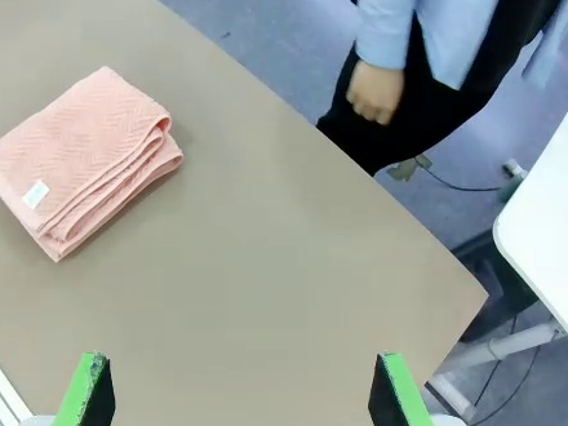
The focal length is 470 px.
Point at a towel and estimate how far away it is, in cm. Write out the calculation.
Location: (78, 156)
Edges: (12, 214), (154, 101)
Size in pixels = √((154 - 12)² + (214 - 101)²) = 181 px
Real size ≈ 25.7 cm
Distance from the camera = focal length · real size / size in pixels = 470 · 25.7 / 181 = 66.7 cm
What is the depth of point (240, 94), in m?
0.756
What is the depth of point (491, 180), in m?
1.791
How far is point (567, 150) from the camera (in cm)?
78.4
